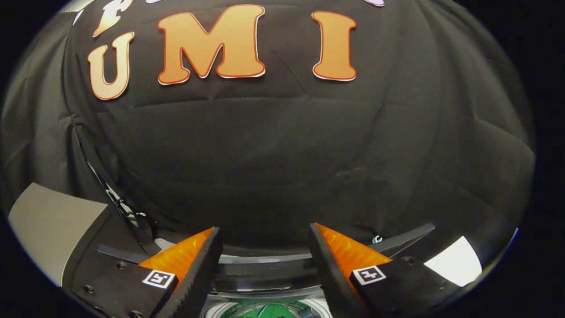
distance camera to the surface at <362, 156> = 757 mm
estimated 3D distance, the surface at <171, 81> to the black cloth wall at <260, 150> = 452 mm
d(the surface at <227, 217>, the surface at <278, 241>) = 345 mm
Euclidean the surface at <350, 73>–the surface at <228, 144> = 560 mm
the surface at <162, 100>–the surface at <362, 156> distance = 855 mm
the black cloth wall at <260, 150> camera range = 692 mm
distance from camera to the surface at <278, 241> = 953 mm
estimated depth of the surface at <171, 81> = 510 mm
